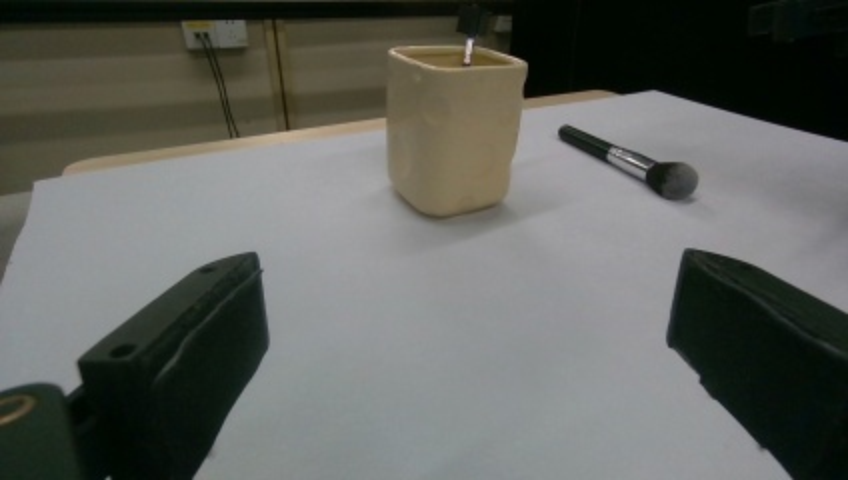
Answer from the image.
Q: In the real world, how wide is the cream square cup, in cm? A rough figure will do.
A: 9 centimetres
Q: Quick one: depth of the black makeup brush, in cm? A rough figure will do.
A: 41 centimetres
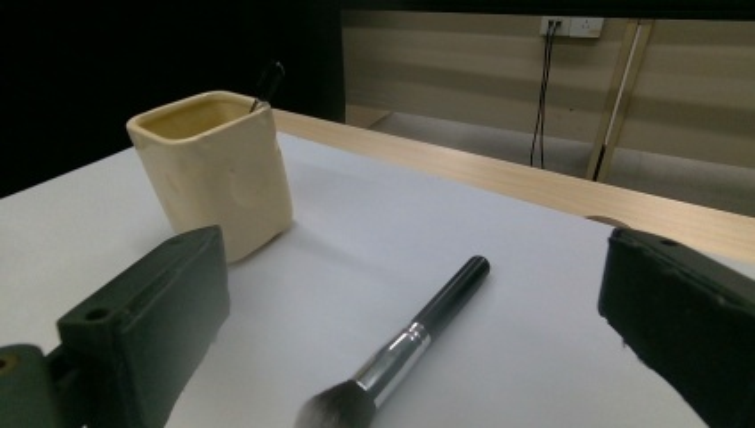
Q: Quick one: depth of the black makeup brush, in cm? A rough figure will do.
A: 21 centimetres
